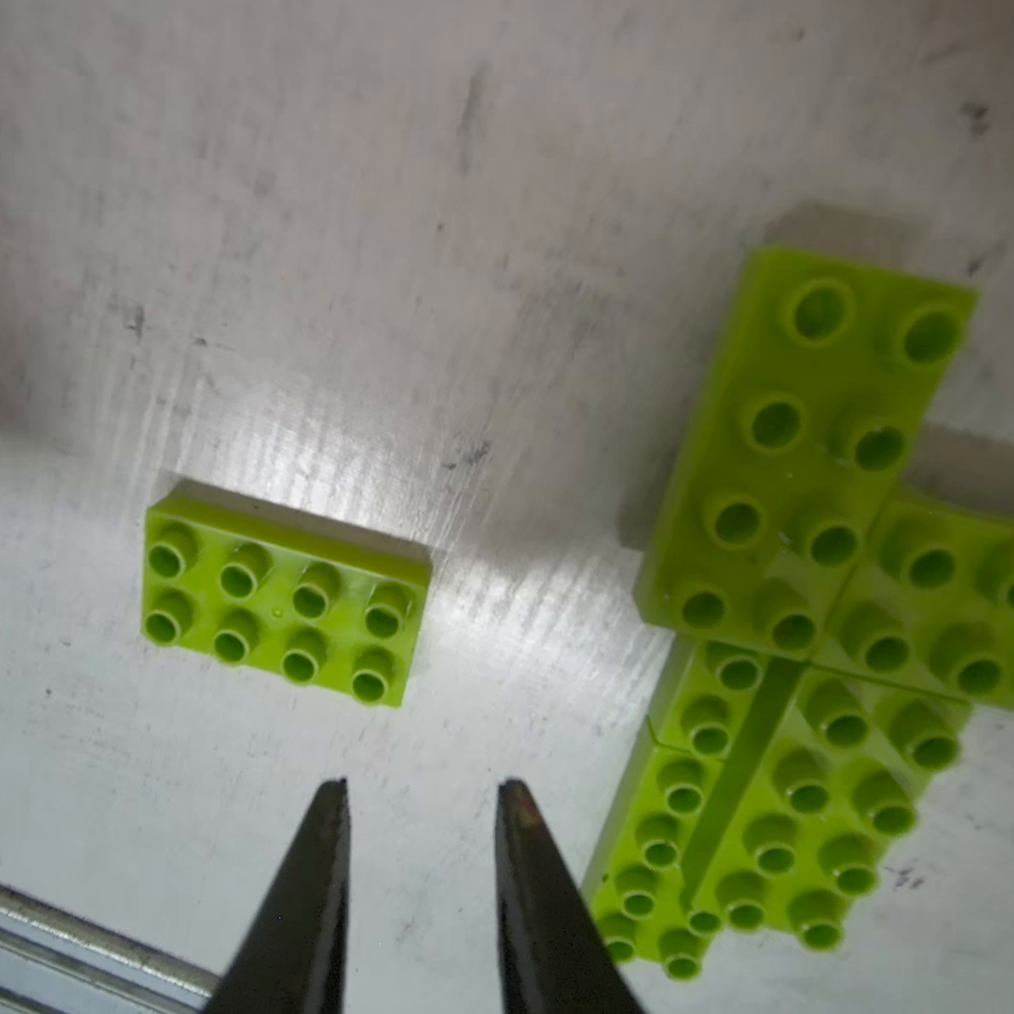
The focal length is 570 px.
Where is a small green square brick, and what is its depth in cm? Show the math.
Location: (266, 596)
Endpoints: (146, 562), (416, 639)
Size in the image = √((416 − 146)² + (639 − 562)²) = 281 px
True size ≈ 6.3 cm
Distance = focal length × true size / size in the image = 570 × 6.3 / 281 = 12.8 cm
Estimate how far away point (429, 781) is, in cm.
15.4
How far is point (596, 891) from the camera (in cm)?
14.6
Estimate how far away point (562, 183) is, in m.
0.109
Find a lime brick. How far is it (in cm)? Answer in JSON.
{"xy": [987, 609], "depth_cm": 10.7}
